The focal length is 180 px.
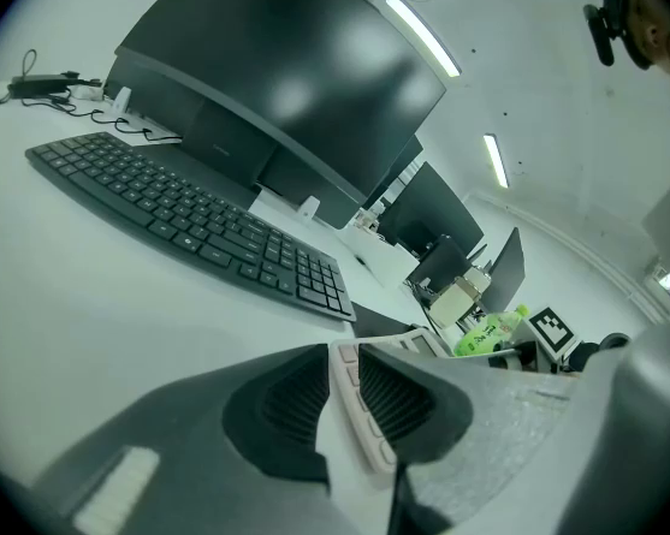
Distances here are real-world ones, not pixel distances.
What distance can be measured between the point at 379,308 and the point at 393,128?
0.32 meters

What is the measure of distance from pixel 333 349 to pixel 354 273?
0.723ft

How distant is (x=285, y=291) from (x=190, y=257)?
8.6cm

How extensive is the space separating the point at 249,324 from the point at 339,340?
0.08 meters

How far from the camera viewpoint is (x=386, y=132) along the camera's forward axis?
25.4cm

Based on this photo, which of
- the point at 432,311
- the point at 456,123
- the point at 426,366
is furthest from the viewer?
the point at 456,123

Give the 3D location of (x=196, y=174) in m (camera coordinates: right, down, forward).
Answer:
(-0.214, -0.138, 0.220)

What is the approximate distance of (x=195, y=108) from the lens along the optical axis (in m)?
0.20

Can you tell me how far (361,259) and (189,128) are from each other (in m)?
0.47

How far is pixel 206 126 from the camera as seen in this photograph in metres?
0.23

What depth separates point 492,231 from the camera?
2.56 metres

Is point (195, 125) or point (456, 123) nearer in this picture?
point (195, 125)

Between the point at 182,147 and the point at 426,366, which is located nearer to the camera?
the point at 426,366

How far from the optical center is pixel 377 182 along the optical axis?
0.975 feet

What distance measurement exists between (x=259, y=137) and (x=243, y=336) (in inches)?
12.74

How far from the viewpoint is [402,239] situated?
2.676ft

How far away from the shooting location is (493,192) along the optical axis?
8.817 ft

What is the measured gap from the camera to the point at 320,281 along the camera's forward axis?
219mm

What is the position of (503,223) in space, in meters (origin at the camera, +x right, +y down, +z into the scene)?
(2.968, -0.733, 2.442)

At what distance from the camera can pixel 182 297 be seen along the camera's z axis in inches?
4.09

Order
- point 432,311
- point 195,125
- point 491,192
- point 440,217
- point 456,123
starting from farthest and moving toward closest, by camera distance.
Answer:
1. point 491,192
2. point 456,123
3. point 440,217
4. point 432,311
5. point 195,125

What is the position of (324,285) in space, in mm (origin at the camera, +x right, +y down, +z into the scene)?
(-13, 22, 221)

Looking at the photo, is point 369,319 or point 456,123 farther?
point 456,123
